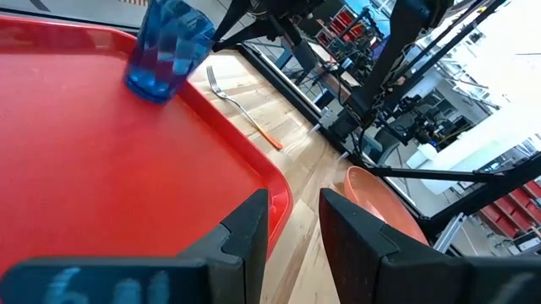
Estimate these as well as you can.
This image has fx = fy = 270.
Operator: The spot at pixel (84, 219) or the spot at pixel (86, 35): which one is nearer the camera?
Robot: the spot at pixel (84, 219)
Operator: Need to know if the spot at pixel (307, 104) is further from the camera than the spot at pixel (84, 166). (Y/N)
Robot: Y
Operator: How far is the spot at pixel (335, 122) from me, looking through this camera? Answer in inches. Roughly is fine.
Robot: 30 in
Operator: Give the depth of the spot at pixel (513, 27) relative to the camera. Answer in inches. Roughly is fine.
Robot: 166 in
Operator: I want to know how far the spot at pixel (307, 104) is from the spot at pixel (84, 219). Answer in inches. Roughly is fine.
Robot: 27 in
